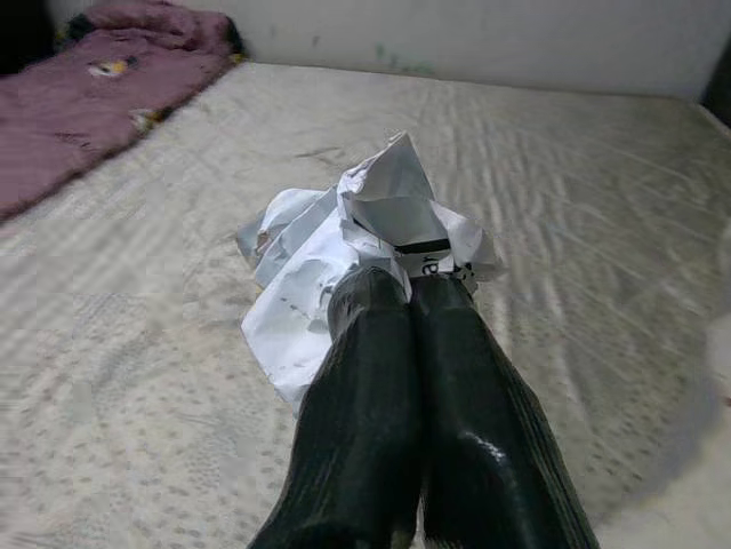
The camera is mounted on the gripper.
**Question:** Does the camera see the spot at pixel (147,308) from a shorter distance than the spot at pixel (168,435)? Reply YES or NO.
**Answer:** NO

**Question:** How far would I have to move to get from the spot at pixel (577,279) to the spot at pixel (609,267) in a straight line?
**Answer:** 66 mm

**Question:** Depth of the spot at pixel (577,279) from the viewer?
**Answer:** 653 mm

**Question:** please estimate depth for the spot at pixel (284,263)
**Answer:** 120 mm

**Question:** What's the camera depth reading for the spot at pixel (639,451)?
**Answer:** 454 mm

